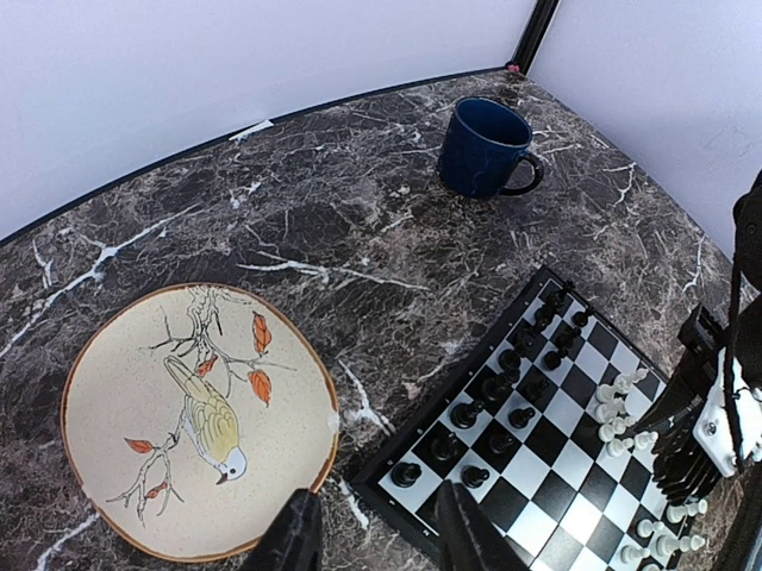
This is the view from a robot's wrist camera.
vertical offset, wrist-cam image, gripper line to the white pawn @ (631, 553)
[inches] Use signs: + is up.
-8.0
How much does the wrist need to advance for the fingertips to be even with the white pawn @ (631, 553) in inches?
2.6
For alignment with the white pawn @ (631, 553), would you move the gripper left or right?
right
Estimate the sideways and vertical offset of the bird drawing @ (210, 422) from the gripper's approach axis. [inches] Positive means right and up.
(-4.6, -4.2)
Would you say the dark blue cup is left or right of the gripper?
right
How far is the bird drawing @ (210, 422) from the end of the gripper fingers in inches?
8.2
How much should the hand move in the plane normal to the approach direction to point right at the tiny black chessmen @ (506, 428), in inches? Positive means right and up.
(3.9, -5.0)
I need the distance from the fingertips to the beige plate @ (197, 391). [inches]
8.7
